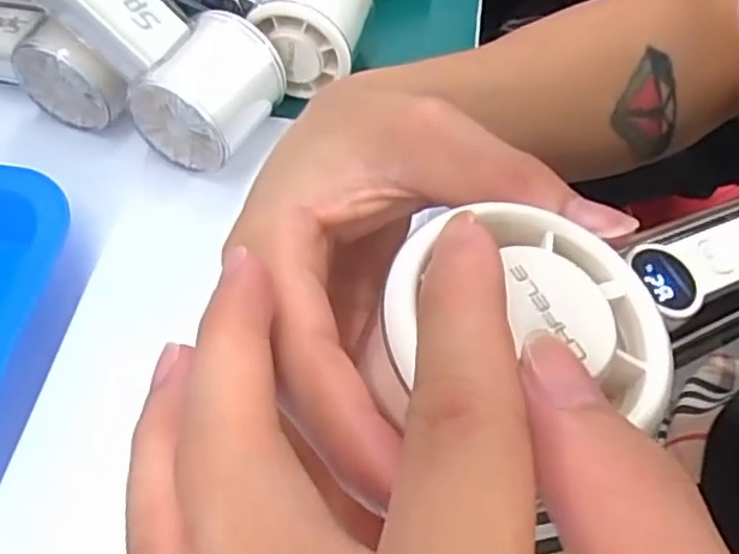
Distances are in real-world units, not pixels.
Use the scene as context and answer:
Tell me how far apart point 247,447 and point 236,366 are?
0.015m

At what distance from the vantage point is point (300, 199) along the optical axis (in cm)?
17.6

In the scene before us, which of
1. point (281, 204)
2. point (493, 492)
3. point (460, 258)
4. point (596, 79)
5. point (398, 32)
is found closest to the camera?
point (493, 492)

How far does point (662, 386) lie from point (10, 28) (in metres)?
0.358

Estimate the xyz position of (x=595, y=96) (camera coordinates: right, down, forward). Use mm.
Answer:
(93, -75, 289)

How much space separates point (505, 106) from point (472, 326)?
0.171 metres

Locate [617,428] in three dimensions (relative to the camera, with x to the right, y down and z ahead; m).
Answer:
(0.038, 0.023, 0.111)

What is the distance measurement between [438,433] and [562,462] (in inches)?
0.81

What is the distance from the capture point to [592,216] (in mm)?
158

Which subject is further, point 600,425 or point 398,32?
point 398,32

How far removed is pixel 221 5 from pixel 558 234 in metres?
0.260

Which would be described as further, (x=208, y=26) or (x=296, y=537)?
(x=208, y=26)

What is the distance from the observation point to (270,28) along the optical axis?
338 millimetres

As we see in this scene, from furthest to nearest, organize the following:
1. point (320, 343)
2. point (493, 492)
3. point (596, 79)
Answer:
point (596, 79)
point (320, 343)
point (493, 492)

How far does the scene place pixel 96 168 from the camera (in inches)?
13.80

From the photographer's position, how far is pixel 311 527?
10.6cm

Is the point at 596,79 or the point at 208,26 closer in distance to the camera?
the point at 596,79

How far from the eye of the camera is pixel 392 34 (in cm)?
42.0

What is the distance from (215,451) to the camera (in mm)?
109

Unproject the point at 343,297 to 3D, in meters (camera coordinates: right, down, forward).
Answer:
(-0.008, 0.006, 0.209)

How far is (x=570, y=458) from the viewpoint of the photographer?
10.8 centimetres

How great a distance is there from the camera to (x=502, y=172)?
0.544ft
